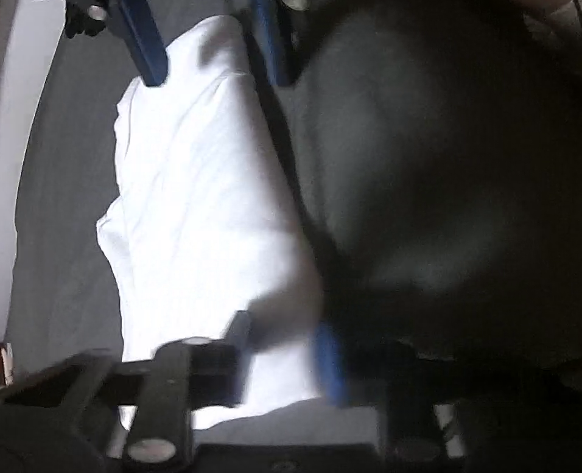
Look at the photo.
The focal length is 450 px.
- deeper of the spot at (206, 357) and the spot at (413, 205): The spot at (413, 205)
- lens-to-spot at (114, 117) distance: 38.7 centimeters
- the spot at (434, 45) distance from viewpoint: 13.6 centimeters
- the spot at (114, 117) → the spot at (413, 205) length: 33.7 centimeters
- measured depth of the spot at (318, 276): 16.4 centimeters
- lens-to-spot at (421, 385) distance: 8.3 centimeters
- depth of the spot at (374, 241): 15.0 centimeters
